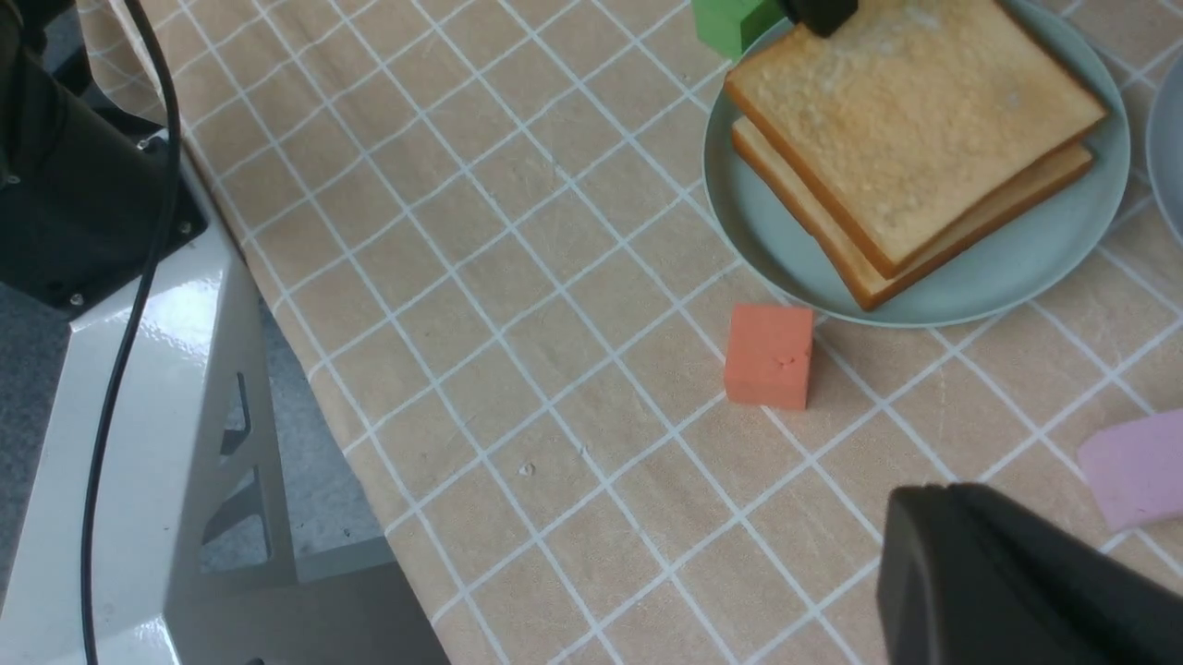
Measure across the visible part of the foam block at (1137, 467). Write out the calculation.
True size ≈ 3.6 cm
Edge pixels: (1127, 423), (1150, 522)
Size in the image = √((1150 − 1127)² + (522 − 423)²) = 102 px
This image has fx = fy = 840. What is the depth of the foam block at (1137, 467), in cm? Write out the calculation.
Distance from the camera = focal length × true size / size in the image = 840 × 3.6 / 102 = 29.6 cm
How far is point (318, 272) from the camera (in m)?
0.459
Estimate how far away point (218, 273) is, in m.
0.471
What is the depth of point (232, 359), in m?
0.493
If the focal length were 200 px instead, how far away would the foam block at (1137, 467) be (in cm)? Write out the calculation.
Distance from the camera = focal length × true size / size in the image = 200 × 3.6 / 102 = 7.1 cm
